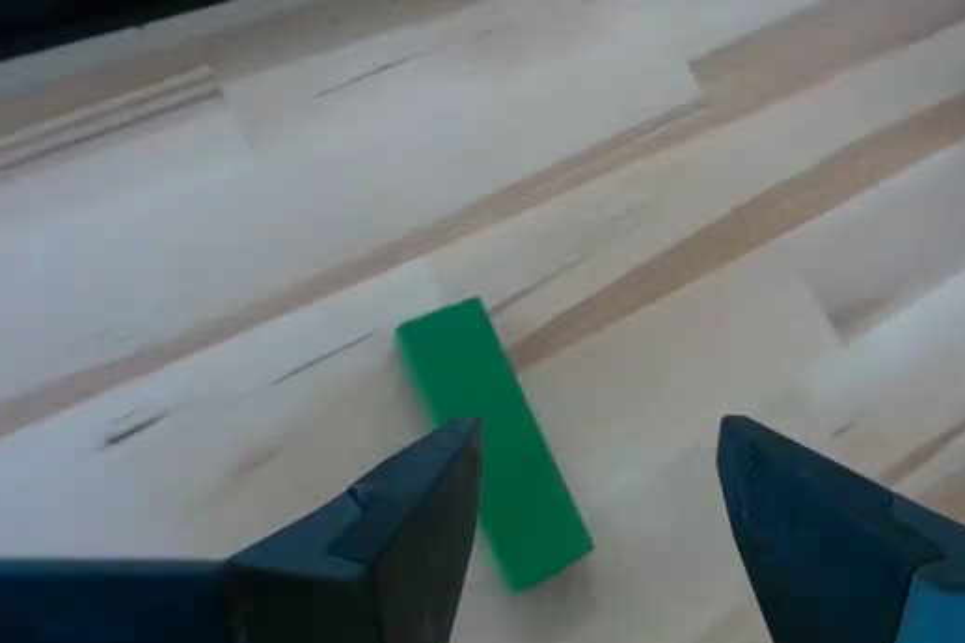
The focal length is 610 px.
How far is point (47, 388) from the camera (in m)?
0.15
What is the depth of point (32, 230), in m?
0.15
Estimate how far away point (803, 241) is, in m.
0.21
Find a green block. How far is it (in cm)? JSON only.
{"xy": [453, 355], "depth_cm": 16.0}
